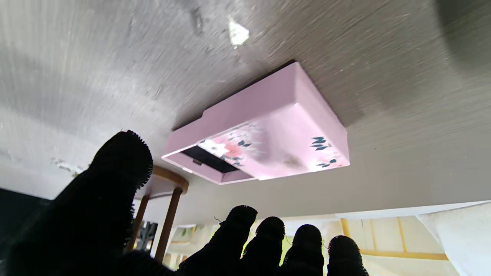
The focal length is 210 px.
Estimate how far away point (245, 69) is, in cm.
14.2
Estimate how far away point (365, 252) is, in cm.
46.9
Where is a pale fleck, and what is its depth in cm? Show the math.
Position in the image: (238, 33)
Edges: (228, 32), (248, 29)
Span in the image = √((248 - 228)² + (32 - 29)²) = 20 px
Physical span ≈ 1.2 cm
Distance from the camera = focal length × physical span / span in the image = 210 × 1.2 / 20 = 12.6 cm
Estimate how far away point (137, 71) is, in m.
0.16
